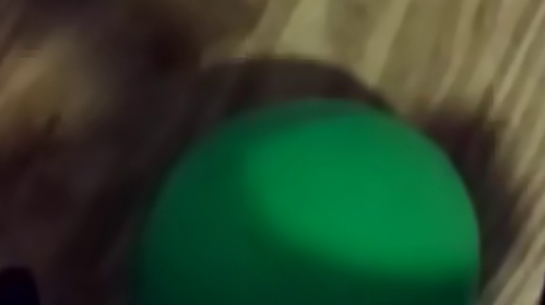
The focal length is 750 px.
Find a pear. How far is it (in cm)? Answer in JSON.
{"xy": [311, 244], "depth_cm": 13.4}
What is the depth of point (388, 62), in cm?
17.5
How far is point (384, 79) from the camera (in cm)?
17.5
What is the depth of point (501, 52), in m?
0.175
